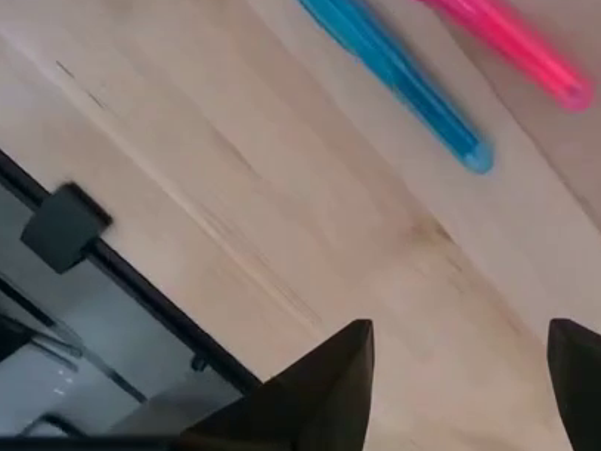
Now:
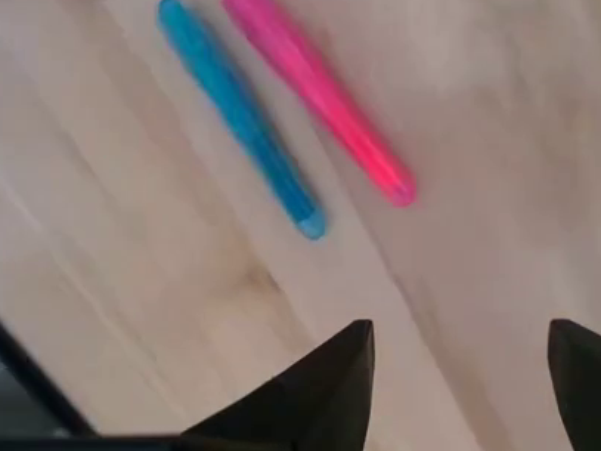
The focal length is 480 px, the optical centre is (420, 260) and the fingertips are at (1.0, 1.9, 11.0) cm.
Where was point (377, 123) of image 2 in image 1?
[538, 25]
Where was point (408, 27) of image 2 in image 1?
out of view
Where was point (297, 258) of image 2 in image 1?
[464, 198]
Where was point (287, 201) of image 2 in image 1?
[447, 137]
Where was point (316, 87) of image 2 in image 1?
out of view
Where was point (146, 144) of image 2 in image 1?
[291, 117]
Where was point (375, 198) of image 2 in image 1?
[544, 111]
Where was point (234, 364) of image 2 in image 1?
[412, 325]
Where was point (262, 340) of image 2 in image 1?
[437, 294]
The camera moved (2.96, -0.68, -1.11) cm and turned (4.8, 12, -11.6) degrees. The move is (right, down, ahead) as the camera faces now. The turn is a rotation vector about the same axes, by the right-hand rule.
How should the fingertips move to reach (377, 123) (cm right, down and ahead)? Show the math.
In image 1: (538, 25)
Lens distortion: small
With the camera's turn undone = (538, 25) rotated by (-4.8, -12, 11.6) degrees = (471, 97)
Disparity in x = 471 − 377 = 94 px
Pixels from centre = 471 − 420 = 51 px
Depth = (focal length × move right − pixels from centre × move ahead) / disparity = (480 × 2.96 − 51 × (-1.11)) / 94 = (1420.8 − (-56.61)) / 94 = 1477.41 / 94 = 15.7 cm
Right of the camera = (x − centre x) × depth / focal length = (377 − 420) × 15.7 / 480 = -1.4 cm
Down from the camera = (y − centre y) × depth / focal length = (123 − 260) × 15.7 / 480 = -4.5 cm
Offset = (right, down, depth) − fingertips = (-1.4, -4.5, 15.7) − (1.0, 1.9, 11.0) = (-2.4, -6.4, 4.7) cm
Between the fingers? no
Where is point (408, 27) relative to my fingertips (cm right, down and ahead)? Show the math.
In image 1: out of view, so can't triangulate
Depth ≈ 14.4 cm
Right of the camera = (x − centre x) × depth / focal length = (408 − 420) × 14.4 / 480 = -0.4 cm
Down from the camera = (y − centre y) × depth / focal length = (27 − 260) × 14.4 / 480 = -7.0 cm
Offset = (right, down, depth) − fingertips = (-0.4, -7.0, 14.4) − (1.0, 1.9, 11.0) = (-1.4, -8.9, 3.4) cm
Between the fingers? no
